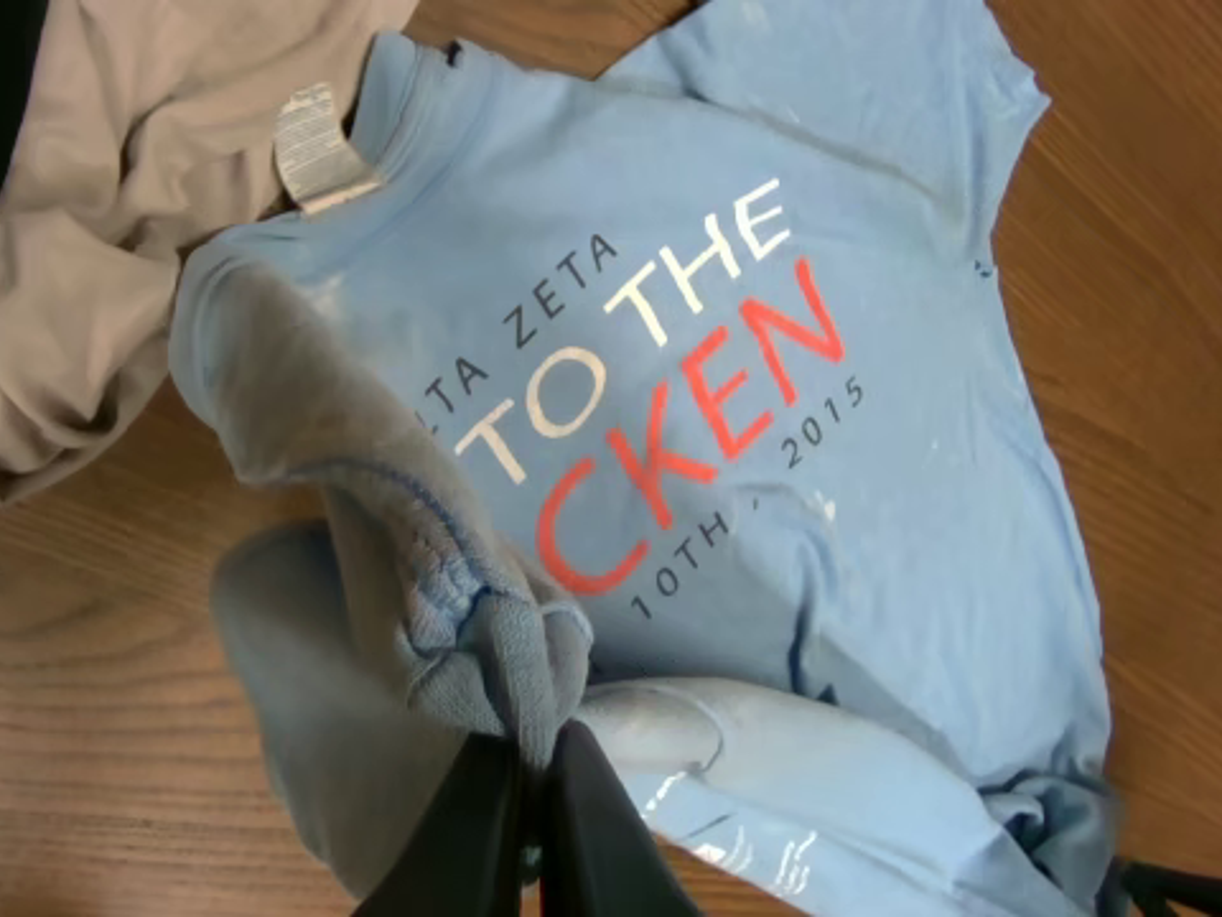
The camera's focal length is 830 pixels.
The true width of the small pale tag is 2.2 centimetres.
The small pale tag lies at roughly 26.8 centimetres from the camera.
